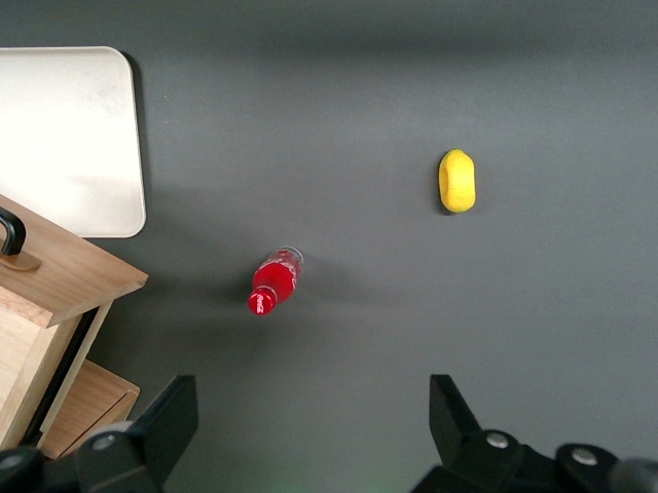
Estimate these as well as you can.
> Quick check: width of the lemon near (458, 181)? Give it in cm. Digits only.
5.2
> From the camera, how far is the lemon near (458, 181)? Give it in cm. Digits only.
52.8
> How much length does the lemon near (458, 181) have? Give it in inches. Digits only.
3.5
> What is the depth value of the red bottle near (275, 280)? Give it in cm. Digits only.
46.1
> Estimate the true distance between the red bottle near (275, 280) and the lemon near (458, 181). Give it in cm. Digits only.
27.5
